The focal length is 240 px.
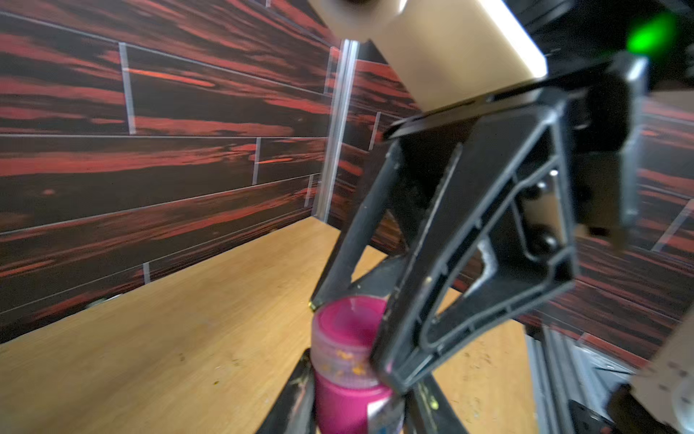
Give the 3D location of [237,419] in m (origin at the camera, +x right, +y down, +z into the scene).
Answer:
(-0.151, 0.239, 0.309)

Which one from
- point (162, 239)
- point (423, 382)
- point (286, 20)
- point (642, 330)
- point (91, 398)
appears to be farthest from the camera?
point (642, 330)

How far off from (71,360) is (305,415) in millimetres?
462

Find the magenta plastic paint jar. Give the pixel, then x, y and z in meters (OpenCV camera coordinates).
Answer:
(340,400), at (-0.004, 0.048, 0.069)

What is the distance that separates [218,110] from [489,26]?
0.483 meters

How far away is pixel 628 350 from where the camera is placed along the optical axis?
55.3 cm

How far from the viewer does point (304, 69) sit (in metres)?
0.579

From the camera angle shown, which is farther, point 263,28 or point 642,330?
point 642,330

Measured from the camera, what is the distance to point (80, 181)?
32.4 centimetres

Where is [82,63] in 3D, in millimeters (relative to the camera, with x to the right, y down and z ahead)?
(-321, -172, 285)

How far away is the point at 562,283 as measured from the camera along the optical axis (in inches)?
3.58

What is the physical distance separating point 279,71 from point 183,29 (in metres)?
0.195

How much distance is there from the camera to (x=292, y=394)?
0.219 ft

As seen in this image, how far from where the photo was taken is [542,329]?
61.4 cm

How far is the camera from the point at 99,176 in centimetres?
33.8

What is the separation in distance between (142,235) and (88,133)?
169mm

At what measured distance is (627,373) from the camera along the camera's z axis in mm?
551

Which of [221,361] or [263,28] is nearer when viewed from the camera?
[221,361]
